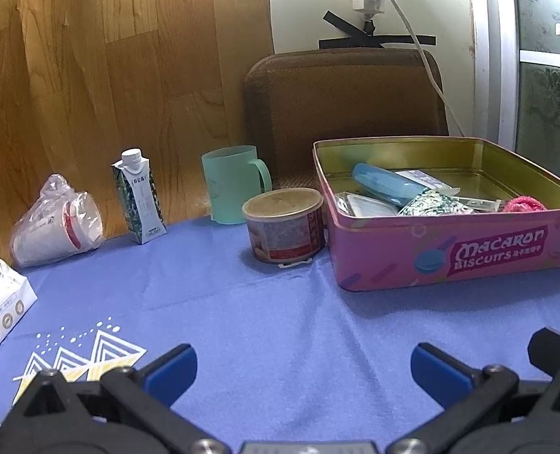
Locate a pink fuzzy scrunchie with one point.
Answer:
(525, 204)

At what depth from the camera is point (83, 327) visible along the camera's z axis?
0.289 metres

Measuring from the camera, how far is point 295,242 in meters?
0.339

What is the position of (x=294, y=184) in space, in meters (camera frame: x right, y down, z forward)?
(0.023, -0.070, 0.558)

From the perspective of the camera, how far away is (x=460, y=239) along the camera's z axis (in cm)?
25.5

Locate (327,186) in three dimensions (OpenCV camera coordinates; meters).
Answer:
(0.045, -0.040, 0.328)

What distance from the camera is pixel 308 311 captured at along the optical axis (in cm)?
26.9

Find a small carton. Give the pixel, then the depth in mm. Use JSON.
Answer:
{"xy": [139, 197], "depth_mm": 445}

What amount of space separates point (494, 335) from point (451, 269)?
75 millimetres

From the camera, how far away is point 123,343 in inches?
10.33

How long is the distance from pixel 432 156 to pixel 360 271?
35.9 centimetres

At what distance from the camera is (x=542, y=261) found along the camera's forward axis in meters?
0.266

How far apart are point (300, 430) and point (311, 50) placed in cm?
53.9

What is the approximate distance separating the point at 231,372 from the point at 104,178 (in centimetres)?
44.3

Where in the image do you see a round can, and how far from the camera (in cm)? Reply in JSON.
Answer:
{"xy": [283, 223], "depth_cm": 33.0}

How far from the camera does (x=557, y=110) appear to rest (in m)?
0.411

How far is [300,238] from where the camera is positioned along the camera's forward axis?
33.9 cm

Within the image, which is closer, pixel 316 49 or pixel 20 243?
pixel 20 243

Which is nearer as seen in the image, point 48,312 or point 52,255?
point 48,312

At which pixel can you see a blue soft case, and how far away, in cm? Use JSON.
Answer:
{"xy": [385, 181], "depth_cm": 41.9}

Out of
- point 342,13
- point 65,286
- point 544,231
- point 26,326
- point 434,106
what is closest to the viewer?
point 544,231

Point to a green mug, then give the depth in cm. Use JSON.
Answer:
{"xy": [234, 183], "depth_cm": 45.5}
